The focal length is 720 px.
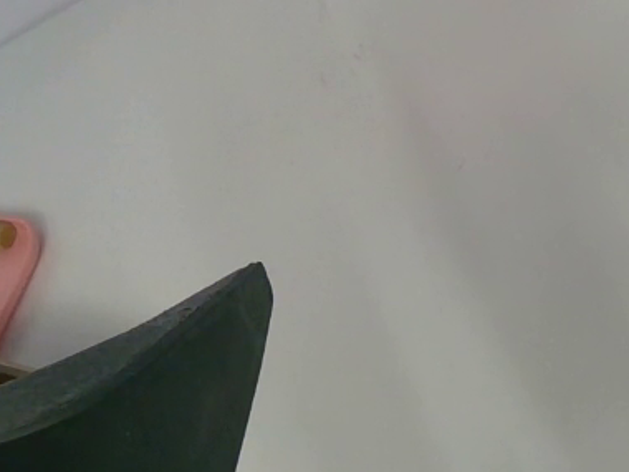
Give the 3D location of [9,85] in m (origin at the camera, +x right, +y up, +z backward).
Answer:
(-0.268, 0.137, -0.708)

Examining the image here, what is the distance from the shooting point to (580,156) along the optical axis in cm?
41.1

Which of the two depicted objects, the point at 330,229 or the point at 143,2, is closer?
the point at 330,229

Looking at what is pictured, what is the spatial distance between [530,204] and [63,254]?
1.150ft

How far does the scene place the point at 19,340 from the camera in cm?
56.2

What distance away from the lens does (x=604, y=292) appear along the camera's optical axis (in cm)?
37.0

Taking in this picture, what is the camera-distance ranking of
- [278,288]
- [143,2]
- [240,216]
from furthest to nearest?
[143,2] > [240,216] > [278,288]

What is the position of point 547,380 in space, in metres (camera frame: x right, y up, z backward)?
(0.123, -0.077, -0.367)

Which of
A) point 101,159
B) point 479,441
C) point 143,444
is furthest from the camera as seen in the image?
point 101,159

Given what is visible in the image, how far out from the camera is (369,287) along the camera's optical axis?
0.442 metres

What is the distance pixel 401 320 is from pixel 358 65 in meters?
0.203

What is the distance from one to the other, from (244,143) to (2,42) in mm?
333

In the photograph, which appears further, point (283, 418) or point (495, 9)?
point (495, 9)

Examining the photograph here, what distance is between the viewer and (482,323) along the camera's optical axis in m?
0.397

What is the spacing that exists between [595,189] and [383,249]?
0.444 ft

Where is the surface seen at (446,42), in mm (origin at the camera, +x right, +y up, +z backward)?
(93, 138, -497)

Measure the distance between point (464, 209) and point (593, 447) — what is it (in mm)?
160

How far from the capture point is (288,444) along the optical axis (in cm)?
42.5

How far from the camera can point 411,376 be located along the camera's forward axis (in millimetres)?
405

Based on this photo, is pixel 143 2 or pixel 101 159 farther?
pixel 143 2

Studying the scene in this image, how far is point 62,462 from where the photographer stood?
0.269ft

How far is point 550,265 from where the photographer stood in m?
0.392

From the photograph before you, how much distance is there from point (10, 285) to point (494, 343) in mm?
369
